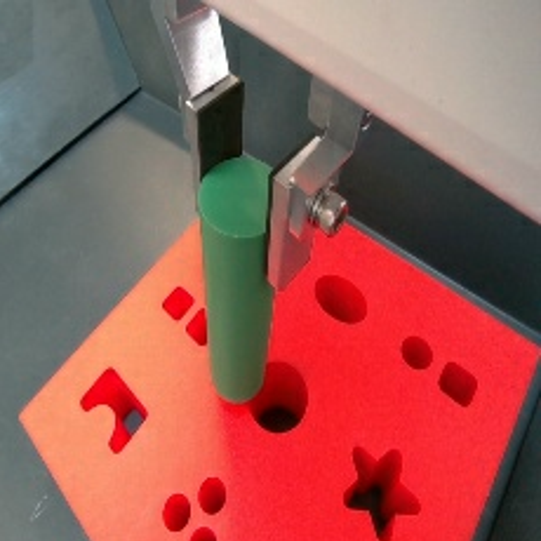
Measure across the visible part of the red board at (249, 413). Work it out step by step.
Real size: about 29.5 cm
Edge pixels: (22, 413), (518, 413)
Size in the image = 518 - 22 = 496 px
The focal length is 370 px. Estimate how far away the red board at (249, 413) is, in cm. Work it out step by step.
Depth = focal length * real size / size in the image = 370 * 29.5 / 496 = 22.0 cm
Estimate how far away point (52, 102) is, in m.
0.442
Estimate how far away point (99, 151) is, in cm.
43.9
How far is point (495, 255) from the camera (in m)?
0.271
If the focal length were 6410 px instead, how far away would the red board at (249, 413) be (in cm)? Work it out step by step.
Depth = focal length * real size / size in the image = 6410 * 29.5 / 496 = 381.2 cm
